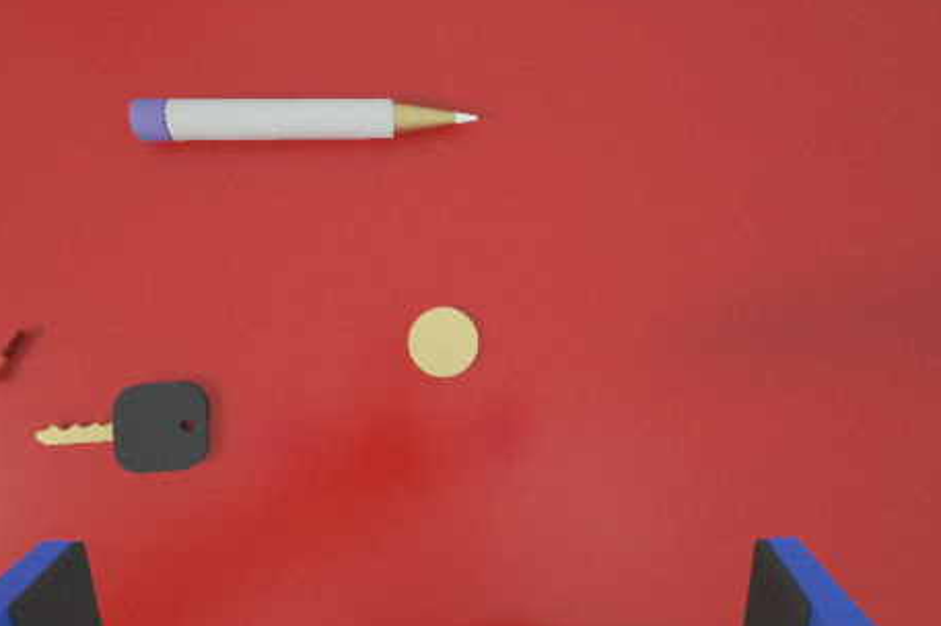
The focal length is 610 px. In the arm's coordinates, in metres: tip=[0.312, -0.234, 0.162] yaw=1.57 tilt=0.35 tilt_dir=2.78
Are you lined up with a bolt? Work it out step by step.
Bolt: pixel (3, 359)
Going straight down, the gripper lands at: (413, 463)
Error right in the image ≈ -0.124 m
Error up in the image ≈ 0.036 m
Image right, in the arm's axes = (cos(yaw), sin(yaw)) = (cos(1.57), sin(1.57)) = (0.001, 1.000)
Image up, in the arm's axes = (-sin(yaw), cos(yaw)) = (-1.000, 0.001)
Move = error right * image right + error up * image up = -0.124 * (0.001, 1.000) + 0.036 * (-1.000, 0.001) = (-0.036, -0.124) m
Target = tip + move = (0.312, -0.234) + (-0.036, -0.124) = (0.276, -0.358) m
Length of the move = sqrt((-0.036)^2 + (-0.124)^2) = 0.129 m
Lined up (within 0.02 m)? 0.129 >= 0.02, so no
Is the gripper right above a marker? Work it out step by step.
Marker: pixel (283, 118)
Going straight down, the gripper lands at: (413, 463)
Error right in the image ≈ -0.041 m
Error up in the image ≈ 0.111 m
Image right, in the arm's axes = (cos(yaw), sin(yaw)) = (cos(1.57), sin(1.57)) = (0.001, 1.000)
Image up, in the arm's axes = (-sin(yaw), cos(yaw)) = (-1.000, 0.001)
Move = error right * image right + error up * image up = -0.041 * (0.001, 1.000) + 0.111 * (-1.000, 0.001) = (-0.111, -0.041) m
Target = tip + move = (0.312, -0.234) + (-0.111, -0.041) = (0.201, -0.275) m
Length of the move = sqrt((-0.111)^2 + (-0.041)^2) = 0.118 m
Lined up (within 0.02 m)? 0.118 >= 0.02, so no
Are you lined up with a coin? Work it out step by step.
Coin: pixel (443, 342)
Going straight down, the gripper lands at: (413, 463)
Error right in the image ≈ 0.010 m
Error up in the image ≈ 0.040 m
Image right, in the arm's axes = (cos(yaw), sin(yaw)) = (cos(1.57), sin(1.57)) = (0.001, 1.000)
Image up, in the arm's axes = (-sin(yaw), cos(yaw)) = (-1.000, 0.001)
Move = error right * image right + error up * image up = 0.010 * (0.001, 1.000) + 0.040 * (-1.000, 0.001) = (-0.040, 0.010) m
Target = tip + move = (0.312, -0.234) + (-0.040, 0.010) = (0.272, -0.224) m
Length of the move = sqrt((-0.040)^2 + 0.010^2) = 0.041 m
Lined up (within 0.02 m)? 0.041 >= 0.02, so no
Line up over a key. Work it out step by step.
Key: pixel (149, 427)
Going straight down, the gripper lands at: (413, 463)
Error right in the image ≈ -0.082 m
Error up in the image ≈ 0.014 m
Image right, in the arm's axes = (cos(yaw), sin(yaw)) = (cos(1.57), sin(1.57)) = (0.001, 1.000)
Image up, in the arm's axes = (-sin(yaw), cos(yaw)) = (-1.000, 0.001)
Move = error right * image right + error up * image up = -0.082 * (0.001, 1.000) + 0.014 * (-1.000, 0.001) = (-0.014, -0.082) m
Target = tip + move = (0.312, -0.234) + (-0.014, -0.082) = (0.298, -0.316) m
Length of the move = sqrt((-0.014)^2 + (-0.082)^2) = 0.083 m
Lined up already (within 0.02 m)? 0.083 >= 0.02, so no
